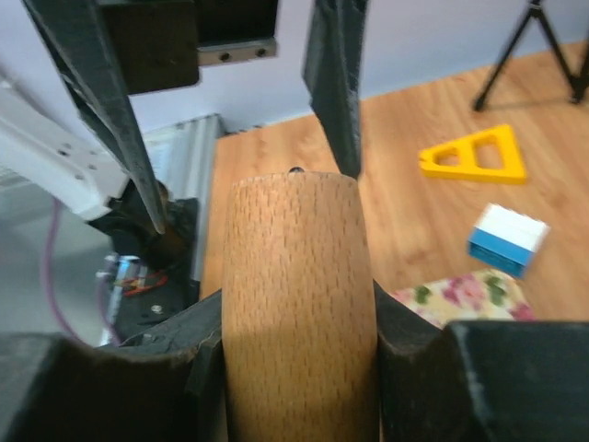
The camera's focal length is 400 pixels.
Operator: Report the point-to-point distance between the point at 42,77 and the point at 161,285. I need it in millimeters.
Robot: roughly 426 mm
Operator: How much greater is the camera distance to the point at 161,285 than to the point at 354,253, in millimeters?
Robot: 463 mm.
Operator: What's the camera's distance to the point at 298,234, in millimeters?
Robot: Around 79 mm.
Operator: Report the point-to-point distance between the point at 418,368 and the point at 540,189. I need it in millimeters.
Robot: Estimated: 512 mm.
